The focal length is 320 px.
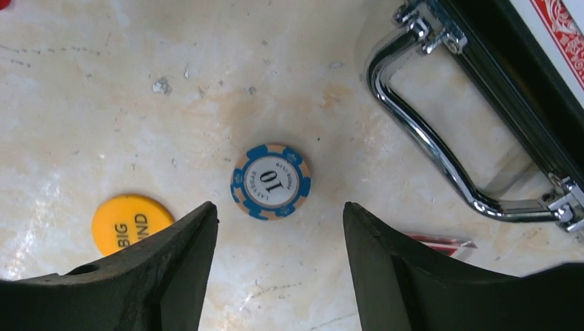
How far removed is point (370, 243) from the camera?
0.103m

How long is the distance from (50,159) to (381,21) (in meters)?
0.183

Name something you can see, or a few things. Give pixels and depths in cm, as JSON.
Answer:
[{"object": "bench", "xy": [88, 95], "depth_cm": 15.8}, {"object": "orange round token", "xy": [131, 222], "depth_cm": 17.7}, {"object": "loose blue-and-orange chip", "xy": [271, 181], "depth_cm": 16.7}]

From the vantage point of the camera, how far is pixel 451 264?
3.06 inches

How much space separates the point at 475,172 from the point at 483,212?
0.82 inches

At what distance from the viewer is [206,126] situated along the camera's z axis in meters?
0.162

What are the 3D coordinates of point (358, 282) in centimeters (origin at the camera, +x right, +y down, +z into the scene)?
(2.5, 4.4, 12.0)

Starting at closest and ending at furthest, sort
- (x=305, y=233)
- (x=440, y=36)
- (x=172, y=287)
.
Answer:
(x=172, y=287), (x=440, y=36), (x=305, y=233)

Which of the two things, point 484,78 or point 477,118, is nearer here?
point 484,78

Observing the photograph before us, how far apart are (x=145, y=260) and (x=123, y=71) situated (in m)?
0.111

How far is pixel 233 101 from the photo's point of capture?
0.157m

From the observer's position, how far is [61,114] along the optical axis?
162 mm

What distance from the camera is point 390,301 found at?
0.278 feet

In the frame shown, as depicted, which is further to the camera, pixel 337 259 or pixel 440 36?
pixel 337 259

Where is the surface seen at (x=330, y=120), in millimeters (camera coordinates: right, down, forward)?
(19, -22, 159)

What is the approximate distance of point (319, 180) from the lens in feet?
0.557

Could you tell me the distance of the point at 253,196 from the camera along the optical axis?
0.170 m

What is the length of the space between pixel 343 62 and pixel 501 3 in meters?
0.065
